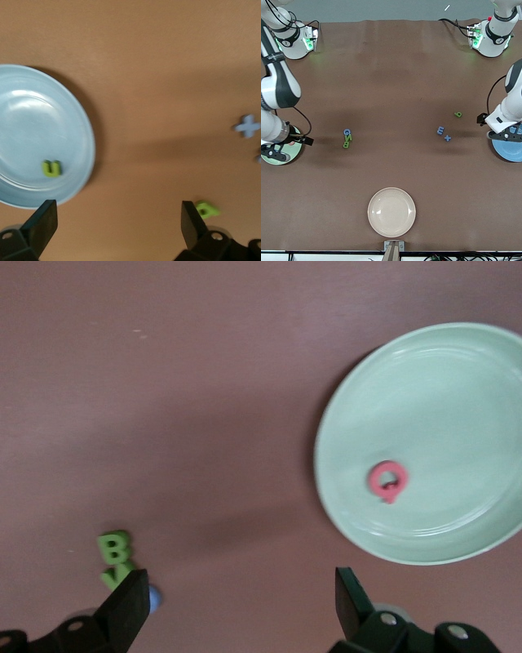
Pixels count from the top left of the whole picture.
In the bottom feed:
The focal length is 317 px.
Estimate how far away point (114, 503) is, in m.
0.294
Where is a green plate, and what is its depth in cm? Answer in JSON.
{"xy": [441, 383], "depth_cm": 25.7}
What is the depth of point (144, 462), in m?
0.283
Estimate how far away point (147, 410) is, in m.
0.270
